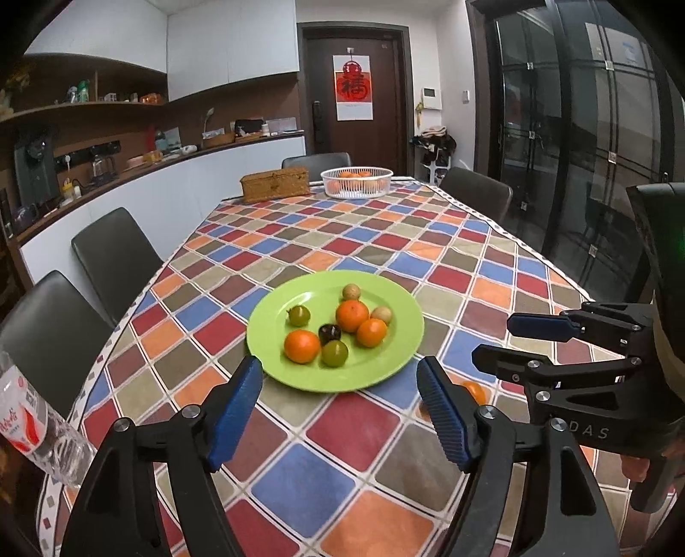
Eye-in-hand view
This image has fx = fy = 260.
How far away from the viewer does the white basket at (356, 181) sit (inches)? ~31.2 in
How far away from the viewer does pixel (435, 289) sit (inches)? ~15.5 in
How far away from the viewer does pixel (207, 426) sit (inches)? ~2.7 in
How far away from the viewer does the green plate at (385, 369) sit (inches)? ~10.1 in
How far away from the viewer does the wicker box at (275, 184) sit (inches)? ~35.1 in
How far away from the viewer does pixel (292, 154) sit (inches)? ~68.9 in
